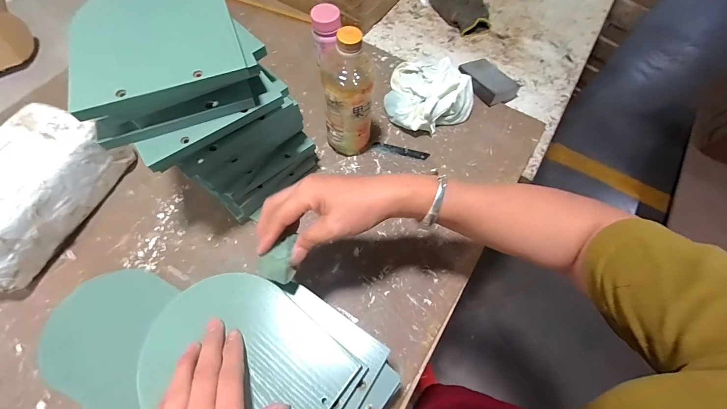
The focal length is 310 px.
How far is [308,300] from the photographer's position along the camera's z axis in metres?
0.327

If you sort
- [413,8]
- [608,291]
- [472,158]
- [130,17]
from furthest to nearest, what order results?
[413,8] → [472,158] → [130,17] → [608,291]

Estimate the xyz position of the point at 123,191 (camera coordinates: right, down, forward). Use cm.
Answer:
(-38.8, -2.1, 50.8)

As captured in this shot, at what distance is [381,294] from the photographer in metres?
0.439

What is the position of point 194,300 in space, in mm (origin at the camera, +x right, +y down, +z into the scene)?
(-162, 92, 301)

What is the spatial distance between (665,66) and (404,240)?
7.721ft

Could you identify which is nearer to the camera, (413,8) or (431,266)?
(431,266)

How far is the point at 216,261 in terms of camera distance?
0.458 m

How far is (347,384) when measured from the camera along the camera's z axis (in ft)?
0.913

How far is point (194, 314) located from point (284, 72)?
485 mm

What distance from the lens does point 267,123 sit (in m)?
0.377

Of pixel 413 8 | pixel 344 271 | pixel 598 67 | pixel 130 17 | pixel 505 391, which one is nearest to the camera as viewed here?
pixel 130 17

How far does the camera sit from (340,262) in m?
0.458

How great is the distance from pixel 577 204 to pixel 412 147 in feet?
0.966

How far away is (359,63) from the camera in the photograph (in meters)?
0.396

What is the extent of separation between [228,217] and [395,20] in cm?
58.7

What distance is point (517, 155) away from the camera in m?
0.552

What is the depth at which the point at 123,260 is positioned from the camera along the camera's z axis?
45.5 cm

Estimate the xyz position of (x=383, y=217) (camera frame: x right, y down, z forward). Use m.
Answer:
(0.019, 0.012, 0.296)

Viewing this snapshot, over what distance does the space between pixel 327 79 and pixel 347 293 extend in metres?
0.290

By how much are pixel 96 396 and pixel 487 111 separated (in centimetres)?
72.1

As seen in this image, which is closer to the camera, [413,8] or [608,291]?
[608,291]

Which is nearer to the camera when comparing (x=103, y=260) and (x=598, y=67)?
(x=103, y=260)
